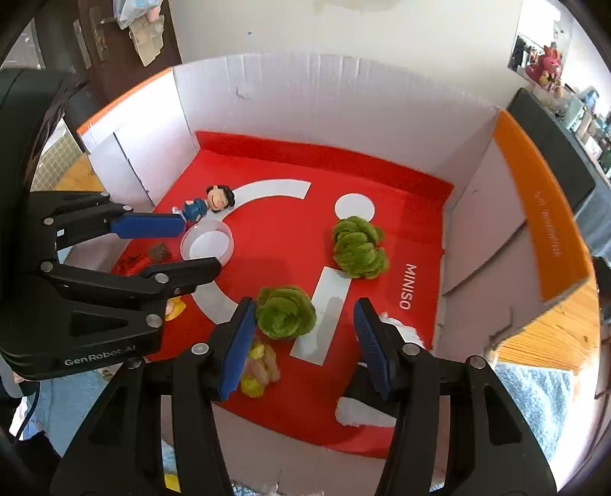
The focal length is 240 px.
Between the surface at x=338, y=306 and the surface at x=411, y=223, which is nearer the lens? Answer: The surface at x=338, y=306.
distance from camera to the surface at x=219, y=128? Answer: About 20.1 cm.
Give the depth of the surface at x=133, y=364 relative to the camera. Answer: About 5.8 cm.
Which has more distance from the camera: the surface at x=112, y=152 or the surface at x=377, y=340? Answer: The surface at x=112, y=152.
